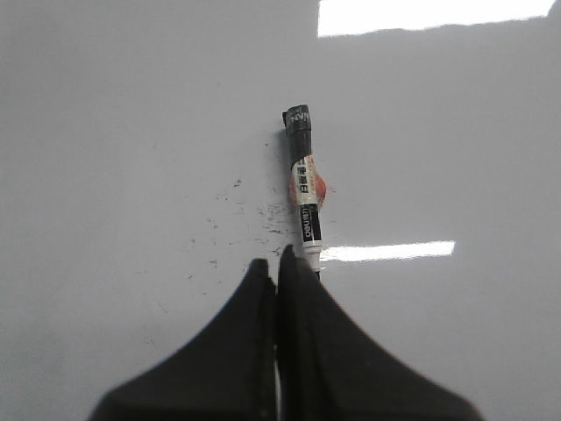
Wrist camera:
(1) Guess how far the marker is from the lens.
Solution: It's 33 cm away.
